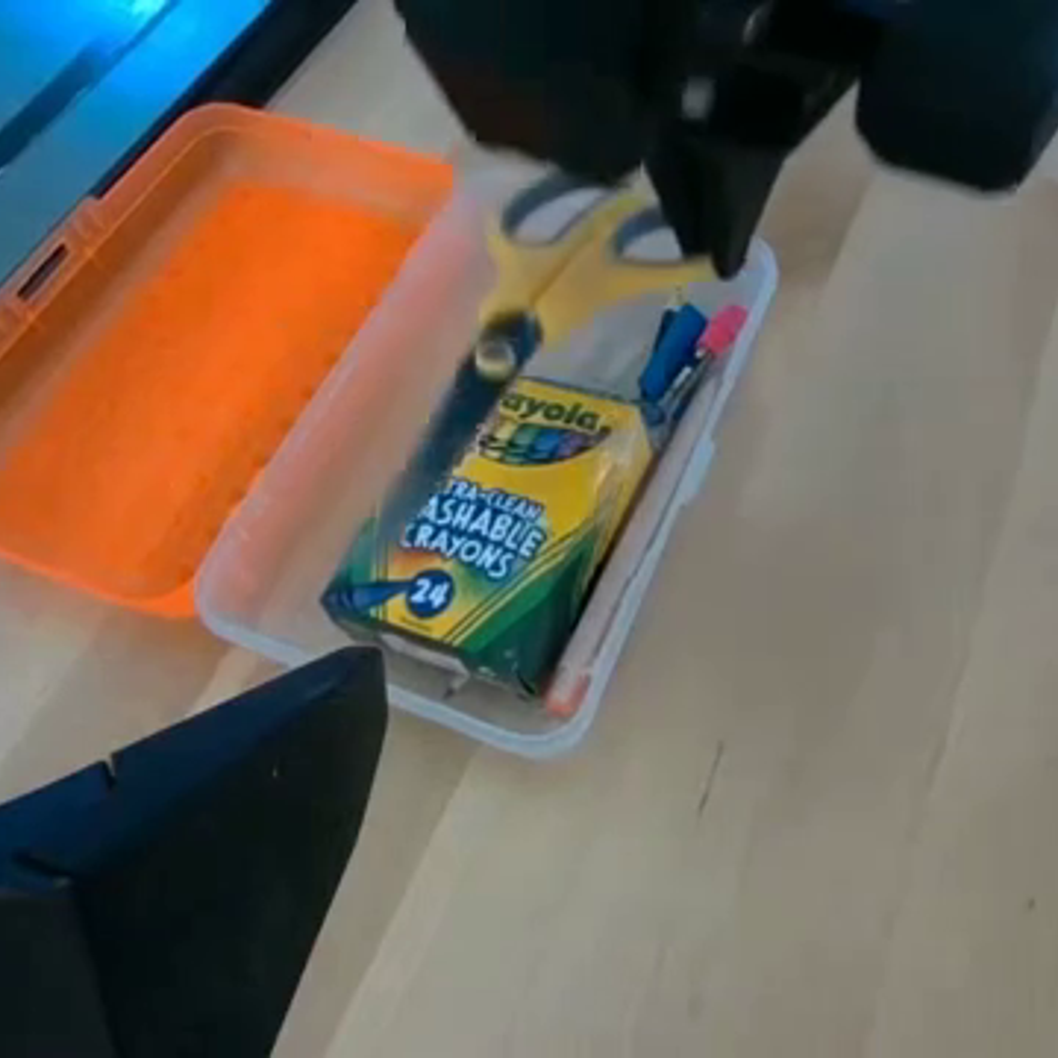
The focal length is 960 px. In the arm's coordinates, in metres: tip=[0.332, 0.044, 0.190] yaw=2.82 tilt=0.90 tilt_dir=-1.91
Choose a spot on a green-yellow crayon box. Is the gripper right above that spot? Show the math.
Green-yellow crayon box: at (498, 527)
Spot straight below the gripper: (676, 962)
Error right in the picture ≈ -0.056 m
Error up in the picture ≈ 0.121 m
Picture right, in the arm's axes = (cos(yaw), sin(yaw)) = (cos(2.82), sin(2.82)) = (-0.949, 0.316)
Picture up, in the arm's axes = (-sin(yaw), cos(yaw)) = (-0.316, -0.949)
Move = error right · picture right + error up · picture up = -0.056 · (-0.949, 0.316) + 0.121 · (-0.316, -0.949) = (0.015, -0.133) m
Target = tip + move = (0.332, 0.044) + (0.015, -0.133) = (0.347, -0.089) m
Length of the move = √(0.015² + (-0.133)²) = 0.134 m
Lined up (within 0.02 m)? 0.134 ≥ 0.02, so no
